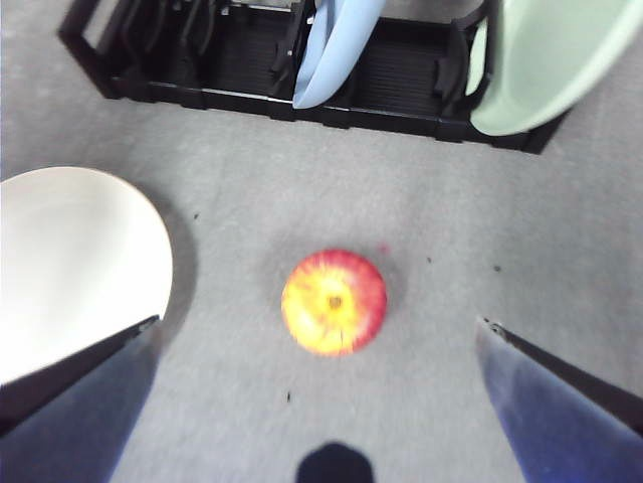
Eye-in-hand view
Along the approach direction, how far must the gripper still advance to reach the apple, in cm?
14.4 cm
